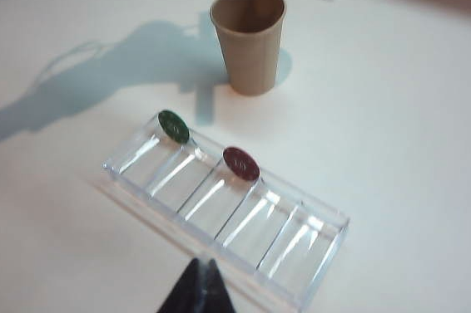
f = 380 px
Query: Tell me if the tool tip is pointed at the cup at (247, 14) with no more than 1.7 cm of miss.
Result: No
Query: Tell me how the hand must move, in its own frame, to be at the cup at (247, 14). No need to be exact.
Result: Shift 1 cm right, 4 cm down and 33 cm forward.
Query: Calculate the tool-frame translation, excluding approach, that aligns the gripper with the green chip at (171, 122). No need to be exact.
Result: Shift 6 cm left and 12 cm down.
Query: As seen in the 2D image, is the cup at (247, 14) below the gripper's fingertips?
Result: No.
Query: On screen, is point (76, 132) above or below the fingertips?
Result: In the frame, point (76, 132) is above the fingertips.
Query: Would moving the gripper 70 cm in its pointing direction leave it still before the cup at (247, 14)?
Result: No
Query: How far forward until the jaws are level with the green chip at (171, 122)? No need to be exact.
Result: 24 cm forward.
